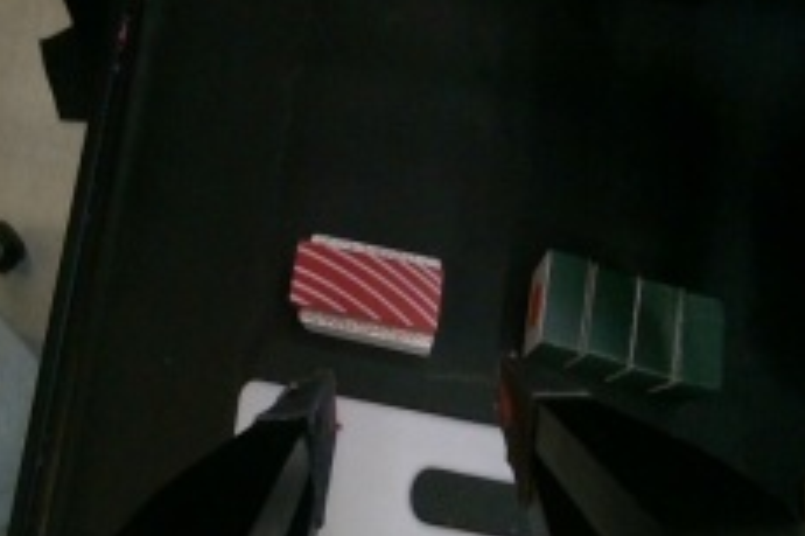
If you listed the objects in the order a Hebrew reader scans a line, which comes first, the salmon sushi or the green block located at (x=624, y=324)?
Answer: The green block.
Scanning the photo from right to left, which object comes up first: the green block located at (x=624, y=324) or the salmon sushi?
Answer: The green block.
